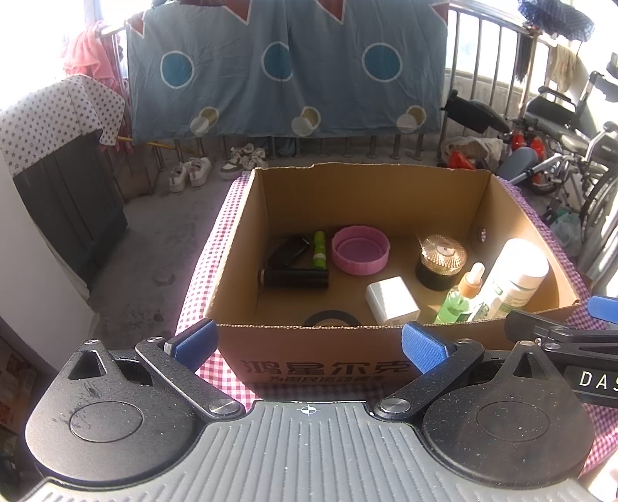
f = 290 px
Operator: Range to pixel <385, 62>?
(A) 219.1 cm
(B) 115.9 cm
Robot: B
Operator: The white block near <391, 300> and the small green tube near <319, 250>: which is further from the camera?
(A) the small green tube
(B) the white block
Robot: A
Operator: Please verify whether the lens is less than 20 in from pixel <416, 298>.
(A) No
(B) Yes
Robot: B
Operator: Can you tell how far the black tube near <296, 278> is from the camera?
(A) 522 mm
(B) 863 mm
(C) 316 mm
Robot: C
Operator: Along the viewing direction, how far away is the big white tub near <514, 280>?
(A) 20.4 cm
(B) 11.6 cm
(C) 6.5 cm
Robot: A
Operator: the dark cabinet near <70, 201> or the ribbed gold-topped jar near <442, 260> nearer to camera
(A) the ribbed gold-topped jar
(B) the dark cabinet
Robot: A
